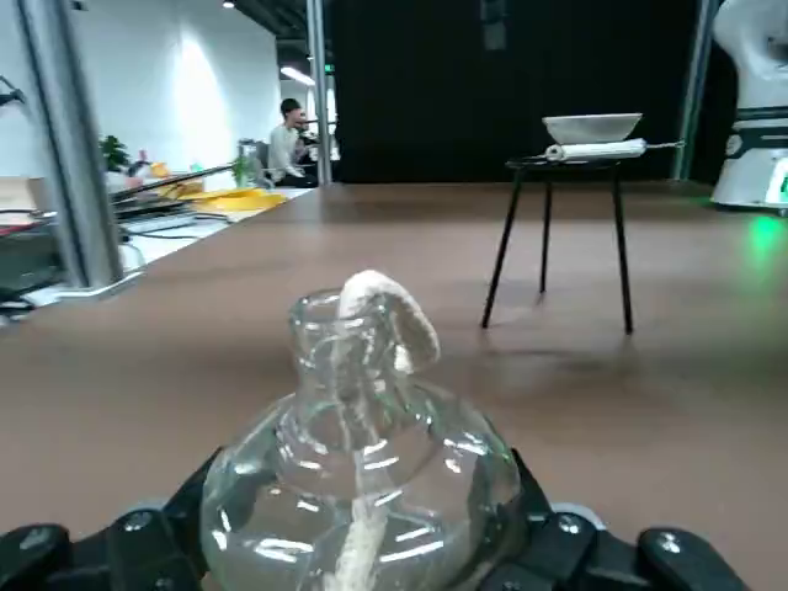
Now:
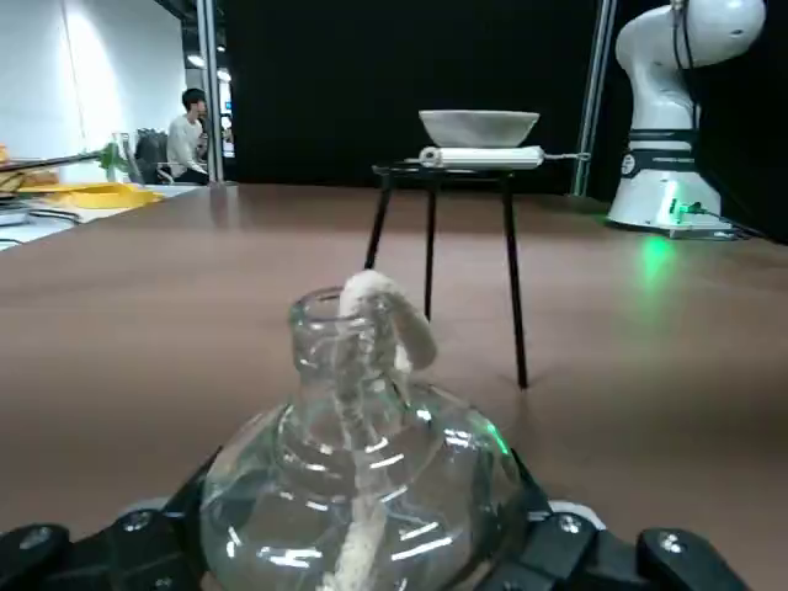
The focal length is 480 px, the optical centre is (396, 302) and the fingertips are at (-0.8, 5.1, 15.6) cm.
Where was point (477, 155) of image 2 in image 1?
[591, 149]
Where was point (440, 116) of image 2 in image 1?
[560, 121]
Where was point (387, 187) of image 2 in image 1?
[517, 180]
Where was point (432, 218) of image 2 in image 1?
[548, 207]
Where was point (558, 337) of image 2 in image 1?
[661, 313]
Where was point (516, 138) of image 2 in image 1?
[623, 133]
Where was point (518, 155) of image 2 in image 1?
[625, 147]
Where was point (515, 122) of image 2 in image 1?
[622, 121]
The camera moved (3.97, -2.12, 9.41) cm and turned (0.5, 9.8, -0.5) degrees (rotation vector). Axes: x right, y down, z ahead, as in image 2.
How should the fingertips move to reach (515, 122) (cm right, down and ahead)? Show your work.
In image 1: (622, 121)
Lens distortion: small, but the point shifts too little to triangulate reliably
Depth by eye ≈ 24.8 cm
Right of the camera = (x − centre x) × depth / focal length = (515 − 396) × 24.8 / 480 = 6.1 cm
Down from the camera = (y − centre y) × depth / focal length = (122 − 302) × 24.8 / 480 = -9.3 cm
From the fingertips = (right, down, depth) − fingertips = (6.1, -9.3, 24.8) − (-0.8, 5.1, 15.6) = (6.9, -14.4, 9.2) cm
If I closed now, would that point be between the fingertips? no
